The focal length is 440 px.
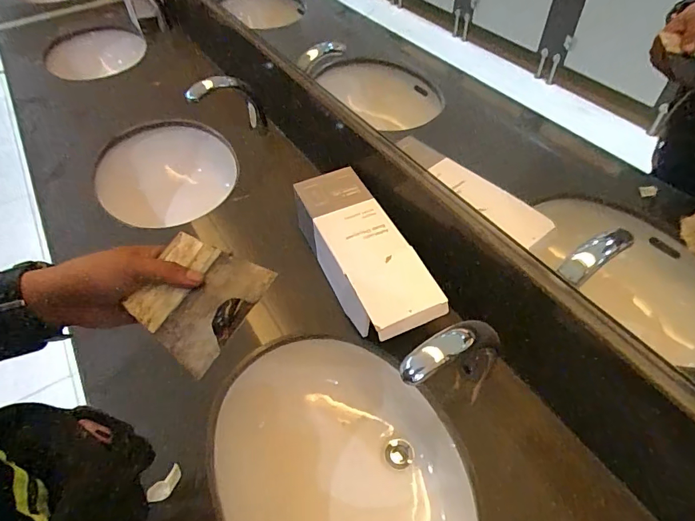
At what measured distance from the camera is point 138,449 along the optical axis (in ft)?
1.38

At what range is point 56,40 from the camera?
154.1 centimetres

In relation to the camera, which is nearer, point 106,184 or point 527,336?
point 527,336

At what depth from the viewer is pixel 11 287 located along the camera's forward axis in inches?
14.63

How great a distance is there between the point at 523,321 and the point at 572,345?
7.6cm

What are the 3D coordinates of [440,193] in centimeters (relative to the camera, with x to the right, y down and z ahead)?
(14.1, -10.1, 66.2)

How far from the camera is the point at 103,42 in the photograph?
1.55 meters

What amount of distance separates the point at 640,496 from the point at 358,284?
467 mm

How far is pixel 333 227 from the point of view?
0.76 m

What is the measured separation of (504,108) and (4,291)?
123.3 centimetres

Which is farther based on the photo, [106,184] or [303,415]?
[106,184]

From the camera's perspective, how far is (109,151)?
48.38 inches

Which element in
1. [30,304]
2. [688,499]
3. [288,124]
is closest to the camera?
[30,304]

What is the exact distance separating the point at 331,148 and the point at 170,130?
1.509ft

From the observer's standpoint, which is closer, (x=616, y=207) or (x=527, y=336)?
(x=527, y=336)

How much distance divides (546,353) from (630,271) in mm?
456

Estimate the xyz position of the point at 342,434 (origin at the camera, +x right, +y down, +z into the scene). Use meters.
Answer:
(-0.010, 0.316, 0.794)

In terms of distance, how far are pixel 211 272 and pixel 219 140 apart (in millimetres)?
888

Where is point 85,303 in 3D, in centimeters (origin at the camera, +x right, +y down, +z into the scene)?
(-22.9, 3.7, 38.3)

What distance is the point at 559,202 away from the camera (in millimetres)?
1011

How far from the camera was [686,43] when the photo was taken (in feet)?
2.13

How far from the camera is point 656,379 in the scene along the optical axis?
473 millimetres

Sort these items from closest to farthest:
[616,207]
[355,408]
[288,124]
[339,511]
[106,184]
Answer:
[339,511]
[355,408]
[616,207]
[288,124]
[106,184]
